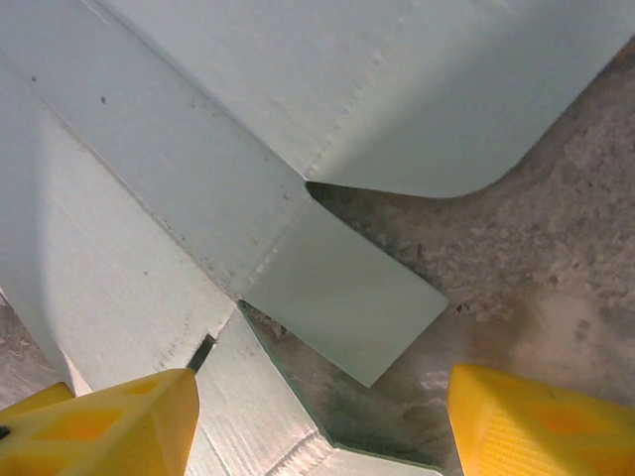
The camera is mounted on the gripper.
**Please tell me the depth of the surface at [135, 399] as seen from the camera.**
Approximately 0.074 metres.

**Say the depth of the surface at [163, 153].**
Approximately 0.115 metres.

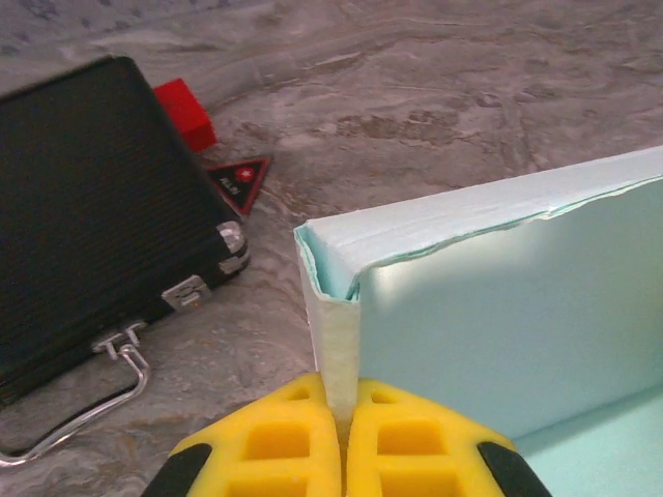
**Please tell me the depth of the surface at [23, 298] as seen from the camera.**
Approximately 0.239 metres.

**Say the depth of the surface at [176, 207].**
Approximately 0.268 metres.

